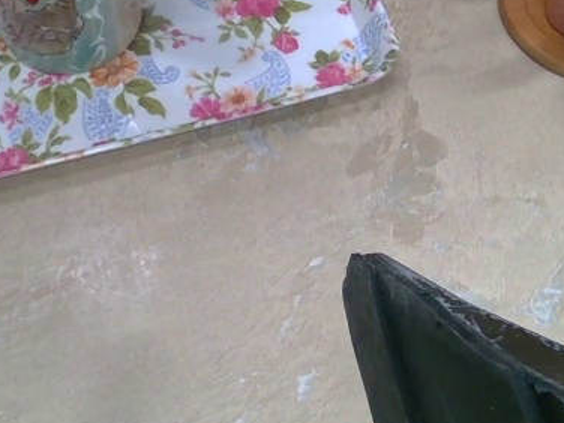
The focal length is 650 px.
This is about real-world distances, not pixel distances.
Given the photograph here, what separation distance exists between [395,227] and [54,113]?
0.553ft

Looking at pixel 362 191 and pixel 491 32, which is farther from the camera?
pixel 491 32

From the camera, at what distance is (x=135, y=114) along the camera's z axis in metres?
0.304

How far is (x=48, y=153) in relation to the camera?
0.293 metres

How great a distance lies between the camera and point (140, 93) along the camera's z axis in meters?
0.308

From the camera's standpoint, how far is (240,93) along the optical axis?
1.027 feet

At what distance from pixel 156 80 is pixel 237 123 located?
47 mm

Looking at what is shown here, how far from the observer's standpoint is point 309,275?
286 mm

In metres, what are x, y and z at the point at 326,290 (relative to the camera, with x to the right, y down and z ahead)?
(0.018, 0.033, 0.284)

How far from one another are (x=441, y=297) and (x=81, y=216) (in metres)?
0.206

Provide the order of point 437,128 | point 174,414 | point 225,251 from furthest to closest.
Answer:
point 437,128
point 225,251
point 174,414

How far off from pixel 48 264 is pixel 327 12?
0.188 m

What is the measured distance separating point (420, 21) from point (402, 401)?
10.27 inches

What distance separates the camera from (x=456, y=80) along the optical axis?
0.328 meters

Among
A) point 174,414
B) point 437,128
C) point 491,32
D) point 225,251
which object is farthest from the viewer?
point 491,32

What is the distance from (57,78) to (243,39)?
9.6 centimetres

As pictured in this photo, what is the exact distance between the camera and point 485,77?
0.330m

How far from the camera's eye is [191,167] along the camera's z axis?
30.0cm

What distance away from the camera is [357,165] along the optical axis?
1.007 ft

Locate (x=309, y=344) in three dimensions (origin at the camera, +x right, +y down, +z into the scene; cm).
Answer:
(1.0, 5.4, 27.5)

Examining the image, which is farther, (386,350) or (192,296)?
(192,296)

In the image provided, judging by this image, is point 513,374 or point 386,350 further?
point 386,350

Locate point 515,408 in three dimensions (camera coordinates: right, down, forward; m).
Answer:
(0.027, 0.023, 0.081)
